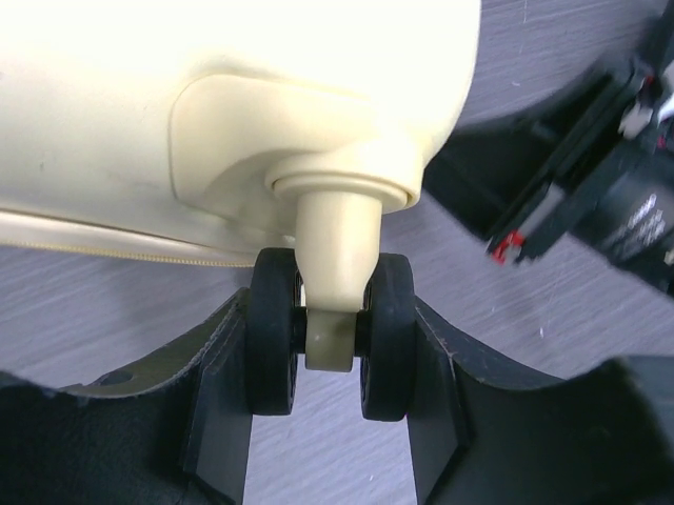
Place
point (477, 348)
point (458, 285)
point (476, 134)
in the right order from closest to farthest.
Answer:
point (477, 348) < point (476, 134) < point (458, 285)

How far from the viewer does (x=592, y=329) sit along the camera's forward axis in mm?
385

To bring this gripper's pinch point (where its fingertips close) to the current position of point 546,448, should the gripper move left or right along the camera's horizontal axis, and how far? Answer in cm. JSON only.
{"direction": "right", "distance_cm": 3.1}

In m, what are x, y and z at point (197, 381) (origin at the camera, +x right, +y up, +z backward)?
(-0.027, -0.025, -0.080)

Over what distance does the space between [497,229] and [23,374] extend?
29.5cm

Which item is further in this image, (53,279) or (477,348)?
(53,279)

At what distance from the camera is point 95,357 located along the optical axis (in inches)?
10.46

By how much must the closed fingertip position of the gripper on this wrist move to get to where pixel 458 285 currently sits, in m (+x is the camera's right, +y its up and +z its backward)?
(0.105, -0.008, -0.201)

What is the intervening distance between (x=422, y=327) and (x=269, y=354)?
4.4 centimetres

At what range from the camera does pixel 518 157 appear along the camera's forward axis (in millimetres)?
203

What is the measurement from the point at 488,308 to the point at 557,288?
79 mm

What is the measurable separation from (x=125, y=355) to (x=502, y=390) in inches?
10.62

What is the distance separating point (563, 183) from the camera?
0.186m

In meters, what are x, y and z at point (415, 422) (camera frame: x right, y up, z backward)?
(0.023, -0.049, -0.121)

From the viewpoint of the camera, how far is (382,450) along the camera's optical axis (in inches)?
12.34

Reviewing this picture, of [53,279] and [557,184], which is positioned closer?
[557,184]

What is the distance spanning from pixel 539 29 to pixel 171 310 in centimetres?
43.0

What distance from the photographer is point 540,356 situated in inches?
14.39

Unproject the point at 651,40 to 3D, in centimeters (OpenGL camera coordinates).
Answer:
(34.1, 23.4, -44.6)

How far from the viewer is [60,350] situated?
0.855 ft

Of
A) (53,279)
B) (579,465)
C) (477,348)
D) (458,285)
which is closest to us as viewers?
(579,465)

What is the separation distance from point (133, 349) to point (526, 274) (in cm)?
32.4

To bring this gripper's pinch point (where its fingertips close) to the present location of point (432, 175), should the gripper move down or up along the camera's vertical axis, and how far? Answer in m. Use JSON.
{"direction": "up", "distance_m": 0.064}

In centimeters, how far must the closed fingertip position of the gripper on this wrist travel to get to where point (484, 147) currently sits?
12.4

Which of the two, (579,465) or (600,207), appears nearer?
(579,465)

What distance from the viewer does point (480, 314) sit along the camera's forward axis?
353 millimetres

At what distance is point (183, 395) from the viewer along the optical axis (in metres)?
0.073
